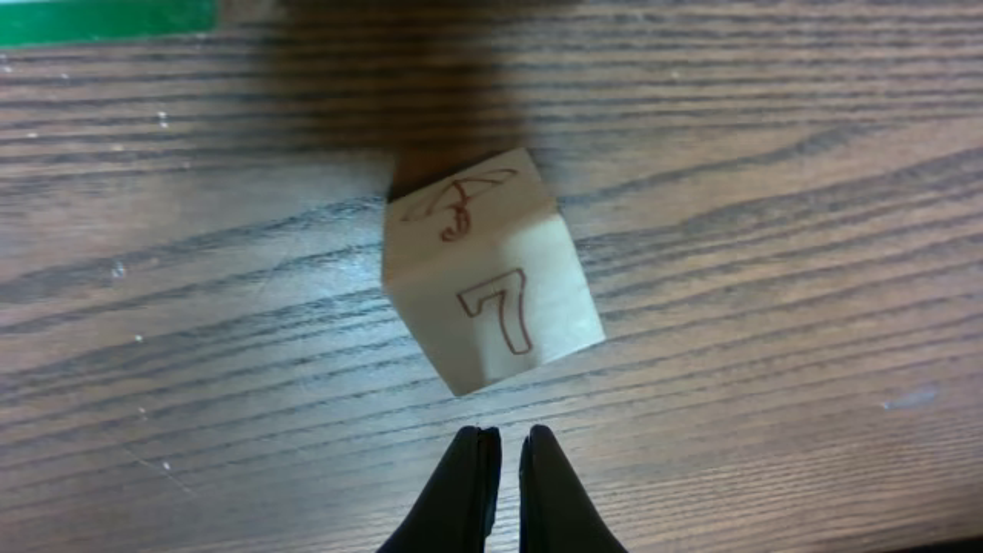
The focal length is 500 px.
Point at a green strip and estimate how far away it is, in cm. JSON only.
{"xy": [46, 22], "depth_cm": 5.2}
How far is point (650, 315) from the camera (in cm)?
12.9
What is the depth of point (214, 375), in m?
0.12
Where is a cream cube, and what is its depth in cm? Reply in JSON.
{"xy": [483, 274], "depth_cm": 7.9}
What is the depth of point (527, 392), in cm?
13.8
